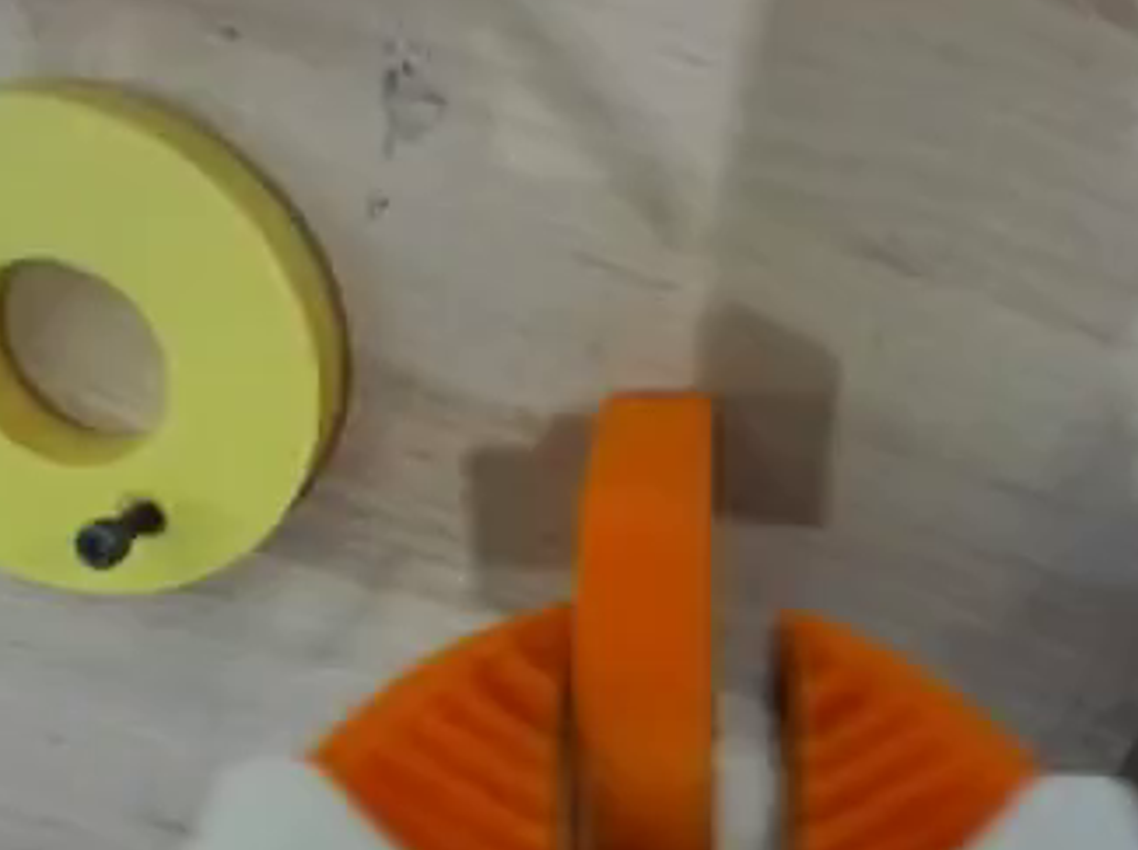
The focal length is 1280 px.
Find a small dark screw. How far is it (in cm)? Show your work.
Position in the image: (124, 529)
Opposite edges: (81, 561), (156, 503)
Apparent size = sqrt((156 - 81)^2 + (561 - 503)^2) = 95 px
Physical size ≈ 1.6 cm
Depth = focal length * physical size / apparent size = 1280 * 1.6 / 95 = 21.6 cm
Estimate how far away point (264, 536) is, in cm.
23.3
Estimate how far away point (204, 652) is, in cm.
26.4
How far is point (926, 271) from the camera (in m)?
0.222
